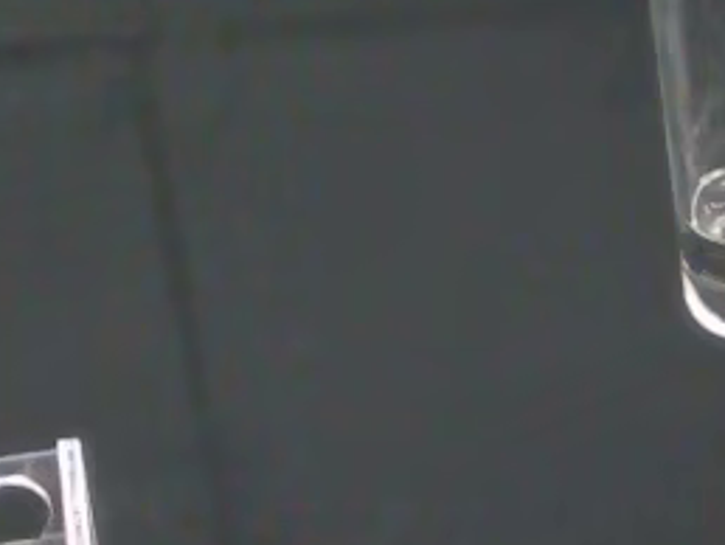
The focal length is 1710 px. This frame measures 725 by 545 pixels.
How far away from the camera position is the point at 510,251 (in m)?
0.53

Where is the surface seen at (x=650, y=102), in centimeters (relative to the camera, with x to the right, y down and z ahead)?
(9.7, -5.8, 57.6)

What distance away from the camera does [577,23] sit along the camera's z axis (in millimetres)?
599

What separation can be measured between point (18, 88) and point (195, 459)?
0.512 ft

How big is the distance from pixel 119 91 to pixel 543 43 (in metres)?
0.14

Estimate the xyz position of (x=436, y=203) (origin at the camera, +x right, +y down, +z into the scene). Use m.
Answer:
(0.023, -0.022, 0.541)

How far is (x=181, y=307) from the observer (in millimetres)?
510

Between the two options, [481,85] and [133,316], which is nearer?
[133,316]

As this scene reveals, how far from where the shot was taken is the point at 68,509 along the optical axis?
46.0 cm

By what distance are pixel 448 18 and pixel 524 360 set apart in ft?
0.50

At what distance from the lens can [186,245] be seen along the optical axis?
526 mm

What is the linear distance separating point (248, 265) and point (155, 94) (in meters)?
0.08

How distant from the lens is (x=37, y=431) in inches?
18.92

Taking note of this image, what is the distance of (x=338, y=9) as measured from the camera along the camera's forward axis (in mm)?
598

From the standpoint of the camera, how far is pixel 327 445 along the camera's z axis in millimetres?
481

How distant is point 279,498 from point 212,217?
10.4 centimetres

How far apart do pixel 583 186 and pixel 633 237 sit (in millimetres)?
26

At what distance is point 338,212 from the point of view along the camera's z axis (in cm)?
53.7

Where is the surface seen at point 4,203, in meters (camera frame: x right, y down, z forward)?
(-0.108, -0.021, 0.534)
